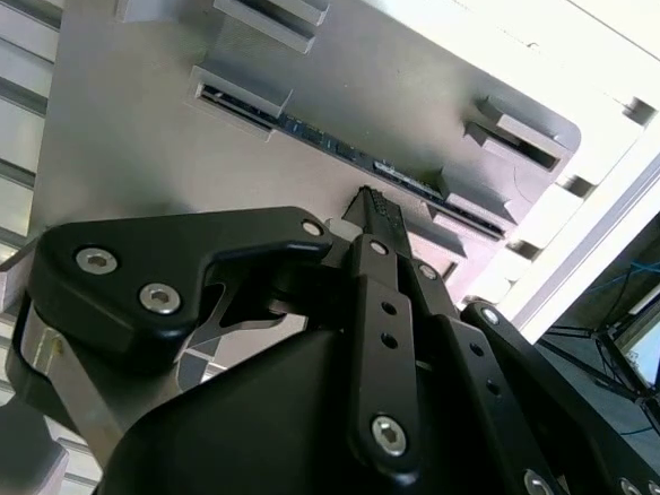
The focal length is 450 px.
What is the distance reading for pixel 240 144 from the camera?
0.200 meters

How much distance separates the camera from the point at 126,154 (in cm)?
20.5

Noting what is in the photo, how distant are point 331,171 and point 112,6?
109 mm

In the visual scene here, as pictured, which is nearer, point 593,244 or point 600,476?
point 600,476

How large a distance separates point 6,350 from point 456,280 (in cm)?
27.3

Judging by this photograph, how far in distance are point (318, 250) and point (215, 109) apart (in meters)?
0.084

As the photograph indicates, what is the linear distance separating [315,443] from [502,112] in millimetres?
144

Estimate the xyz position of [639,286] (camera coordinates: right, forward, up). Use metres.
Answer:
(0.828, 1.169, -0.104)

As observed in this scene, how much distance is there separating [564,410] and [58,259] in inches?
4.08

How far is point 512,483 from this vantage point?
66 mm

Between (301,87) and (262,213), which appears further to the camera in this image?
(301,87)

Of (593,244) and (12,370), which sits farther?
(593,244)

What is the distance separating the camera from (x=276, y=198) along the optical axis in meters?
0.212

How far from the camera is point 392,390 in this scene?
0.075 m

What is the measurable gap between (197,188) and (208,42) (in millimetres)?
64

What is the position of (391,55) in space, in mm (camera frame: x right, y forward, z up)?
(25, 178, 77)

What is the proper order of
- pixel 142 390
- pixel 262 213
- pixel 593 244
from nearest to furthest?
pixel 142 390 → pixel 262 213 → pixel 593 244

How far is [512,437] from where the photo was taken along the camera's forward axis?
75mm

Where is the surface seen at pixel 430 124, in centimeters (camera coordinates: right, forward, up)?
(4.3, 19.1, 5.3)

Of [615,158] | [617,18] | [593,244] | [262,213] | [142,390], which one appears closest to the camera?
[142,390]

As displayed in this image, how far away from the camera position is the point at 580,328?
1157 mm

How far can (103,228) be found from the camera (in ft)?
0.279

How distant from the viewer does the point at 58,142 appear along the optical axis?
20.4cm
